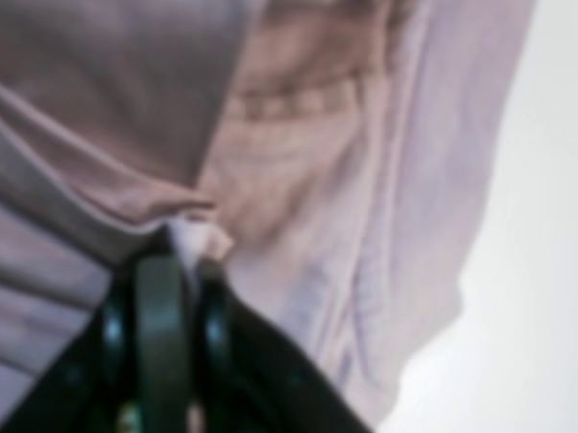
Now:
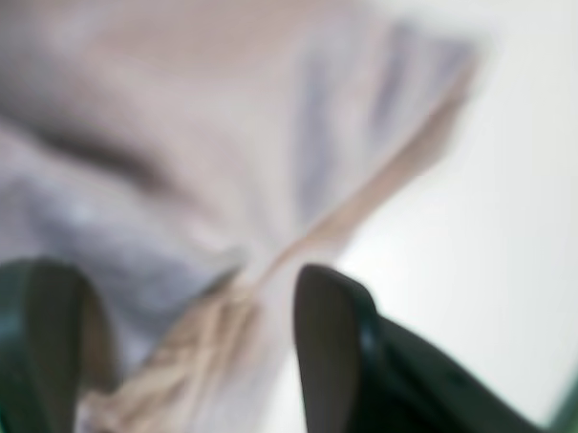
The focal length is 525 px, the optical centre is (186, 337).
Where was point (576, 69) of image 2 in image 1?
out of view
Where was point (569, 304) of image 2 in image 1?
out of view
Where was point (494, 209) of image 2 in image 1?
out of view
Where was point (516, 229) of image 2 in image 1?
out of view
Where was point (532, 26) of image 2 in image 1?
out of view
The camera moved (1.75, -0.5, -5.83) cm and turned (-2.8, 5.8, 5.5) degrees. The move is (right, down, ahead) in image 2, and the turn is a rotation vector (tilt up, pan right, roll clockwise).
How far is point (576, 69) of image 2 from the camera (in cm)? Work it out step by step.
In image 1: out of view, so can't triangulate
Depth by eye: about 16.8 cm
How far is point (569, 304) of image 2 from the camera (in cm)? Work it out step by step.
In image 1: out of view, so can't triangulate
Depth by eye: about 20.2 cm
